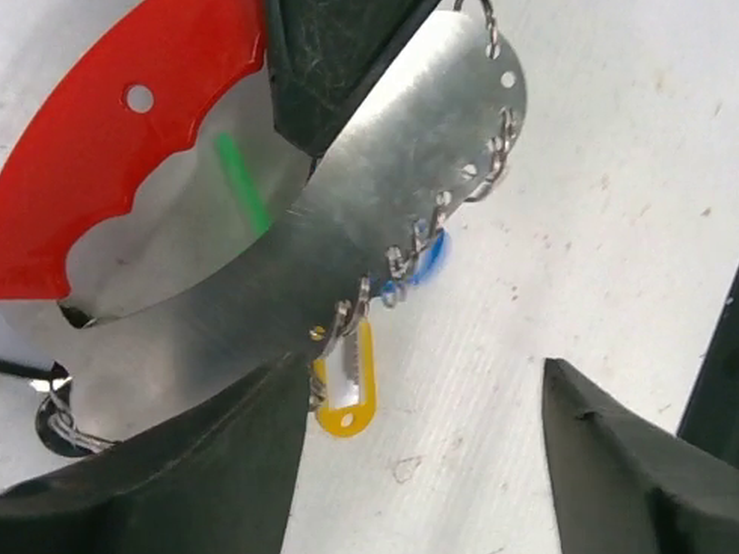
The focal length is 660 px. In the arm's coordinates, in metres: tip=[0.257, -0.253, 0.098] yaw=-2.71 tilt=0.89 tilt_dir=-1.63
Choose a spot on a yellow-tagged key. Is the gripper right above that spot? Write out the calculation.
Yellow-tagged key: pixel (344, 369)
Spot straight below the gripper: (302, 314)
Gap right in the image ≈ 0.014 m
Gap up in the image ≈ -0.021 m
Image right, in the arm's axes = (cos(yaw), sin(yaw)) = (cos(-2.71), sin(-2.71)) = (-0.908, -0.418)
Image up, in the arm's axes = (-sin(yaw), cos(yaw)) = (0.418, -0.908)
Move = gap right × image right + gap up × image up = 0.014 × (-0.908, -0.418) + (-0.021) × (0.418, -0.908) = (-0.021, 0.013) m
New position = tip + move = (0.257, -0.253) + (-0.021, 0.013) = (0.236, -0.240) m
Distance to move = √((-0.021)² + 0.013²) = 0.025 m
Lined up (within 0.02 m)? 0.025 ≥ 0.02, so no
